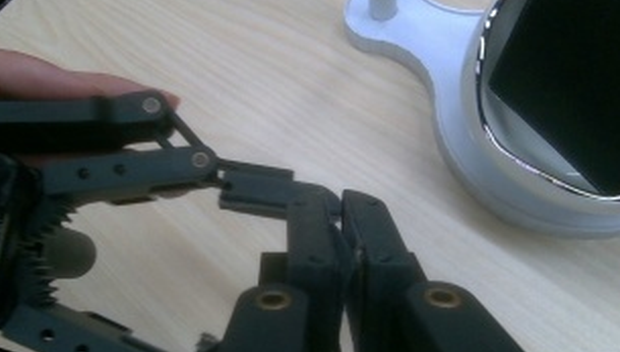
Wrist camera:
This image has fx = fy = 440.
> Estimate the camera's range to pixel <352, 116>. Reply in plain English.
Close to 0.316 m.
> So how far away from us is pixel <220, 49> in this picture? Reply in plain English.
Roughly 0.357 m from the viewpoint.
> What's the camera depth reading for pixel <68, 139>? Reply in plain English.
0.130 m from the camera.
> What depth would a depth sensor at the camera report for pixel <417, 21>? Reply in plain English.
0.320 m from the camera.
